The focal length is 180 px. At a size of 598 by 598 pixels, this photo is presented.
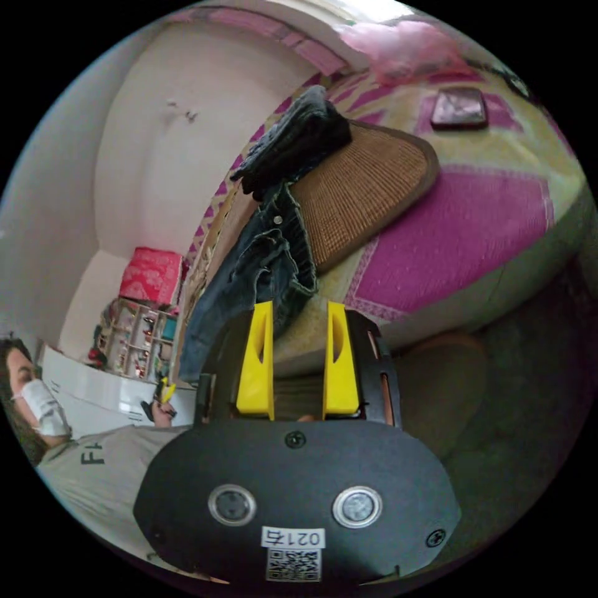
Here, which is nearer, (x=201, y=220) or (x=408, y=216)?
(x=408, y=216)

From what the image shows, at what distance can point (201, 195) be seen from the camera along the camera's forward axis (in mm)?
1991

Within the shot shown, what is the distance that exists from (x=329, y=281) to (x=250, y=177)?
50.1 cm

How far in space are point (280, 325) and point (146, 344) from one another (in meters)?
3.605

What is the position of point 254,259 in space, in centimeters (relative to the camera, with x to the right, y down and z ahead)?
(-10.9, -10.4, 39.4)

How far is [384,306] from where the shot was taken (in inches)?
7.09

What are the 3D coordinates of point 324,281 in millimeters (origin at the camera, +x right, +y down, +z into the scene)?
(33, -33, 257)

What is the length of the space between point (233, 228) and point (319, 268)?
83.6cm

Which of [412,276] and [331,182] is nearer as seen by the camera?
[412,276]

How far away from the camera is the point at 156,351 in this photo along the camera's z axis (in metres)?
2.565

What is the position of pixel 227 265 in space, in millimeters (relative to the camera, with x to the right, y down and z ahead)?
(-304, -160, 685)

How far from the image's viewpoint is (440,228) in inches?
5.67

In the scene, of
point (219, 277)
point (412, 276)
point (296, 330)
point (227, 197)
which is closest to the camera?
point (412, 276)

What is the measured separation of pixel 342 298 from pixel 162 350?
144.42 inches

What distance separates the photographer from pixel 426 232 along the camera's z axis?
156 mm

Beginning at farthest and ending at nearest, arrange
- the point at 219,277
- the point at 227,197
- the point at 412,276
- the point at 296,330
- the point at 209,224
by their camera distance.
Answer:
1. the point at 209,224
2. the point at 227,197
3. the point at 219,277
4. the point at 296,330
5. the point at 412,276

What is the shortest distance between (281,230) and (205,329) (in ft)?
1.698

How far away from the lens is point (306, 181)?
1.270 feet

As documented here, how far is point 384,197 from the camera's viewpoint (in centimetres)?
19.7

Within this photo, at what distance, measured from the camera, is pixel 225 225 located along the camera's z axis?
1.191m

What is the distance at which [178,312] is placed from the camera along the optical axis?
2.836m

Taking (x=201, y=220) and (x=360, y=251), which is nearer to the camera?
(x=360, y=251)

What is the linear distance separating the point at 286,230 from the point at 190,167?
8.172 ft
